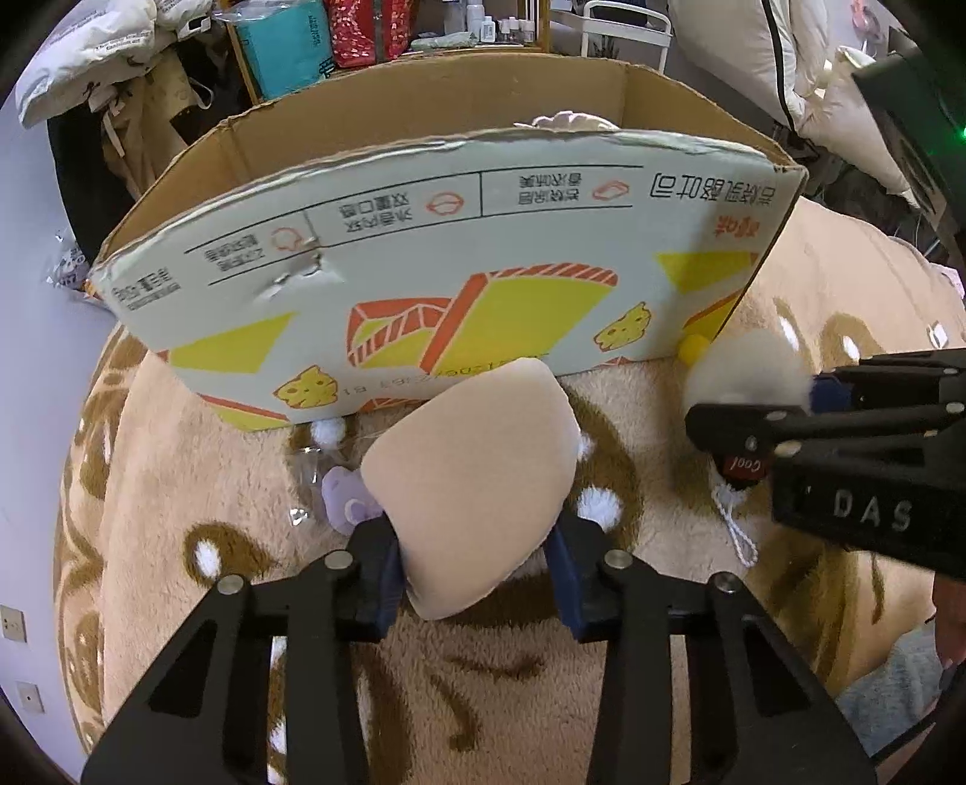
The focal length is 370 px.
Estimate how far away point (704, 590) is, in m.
0.066
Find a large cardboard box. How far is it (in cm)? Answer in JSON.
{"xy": [367, 241], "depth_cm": 8.2}
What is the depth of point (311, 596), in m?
0.063
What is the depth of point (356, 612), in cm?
6.5
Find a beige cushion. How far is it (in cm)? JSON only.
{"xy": [471, 478], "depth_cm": 9.6}
